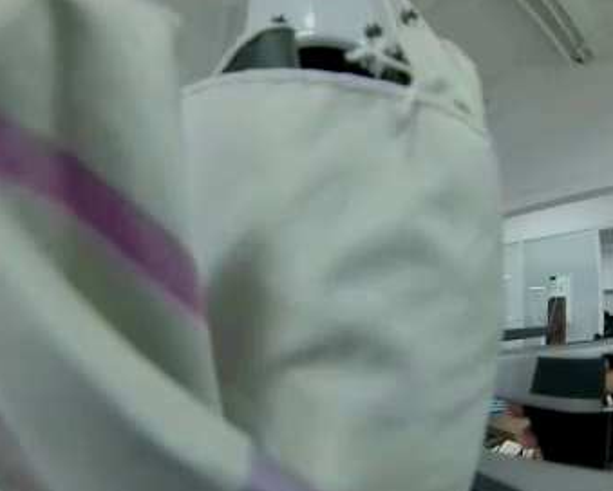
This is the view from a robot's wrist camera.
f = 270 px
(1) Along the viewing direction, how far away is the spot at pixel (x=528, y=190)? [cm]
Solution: I'd estimate 253.5 cm.
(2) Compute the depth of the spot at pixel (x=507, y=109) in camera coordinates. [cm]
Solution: Estimated at 281.3 cm.
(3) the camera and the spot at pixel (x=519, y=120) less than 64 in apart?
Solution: no
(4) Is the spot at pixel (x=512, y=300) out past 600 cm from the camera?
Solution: no
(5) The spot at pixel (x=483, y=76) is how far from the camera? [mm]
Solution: Estimated at 3132 mm.
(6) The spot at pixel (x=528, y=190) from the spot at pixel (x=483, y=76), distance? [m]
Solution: Somewhere around 1.778 m.
